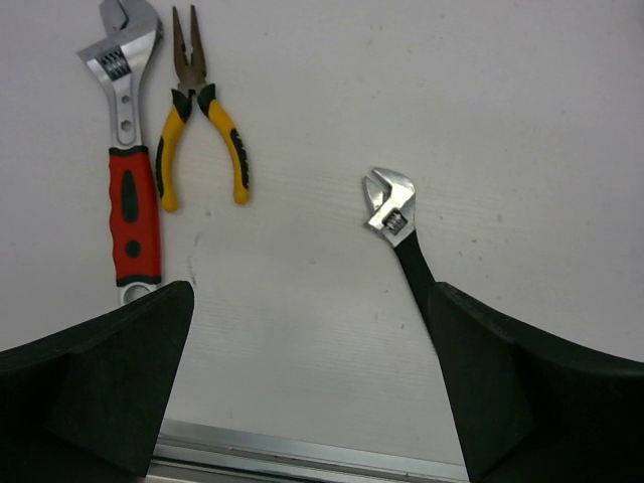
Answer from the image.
Q1. How far must I push the gripper forward so the fingertips line up with the black-handled adjustable wrench at 397,226?
A1. 129 mm along the approach axis.

Q2. From the wrist camera view, how far is the red-handled adjustable wrench at 131,151 from the fingertips?
A2. Approximately 224 mm.

Q3. Is the tool tip left of the black-handled adjustable wrench at 397,226? Answer yes or no.
A3. Yes.

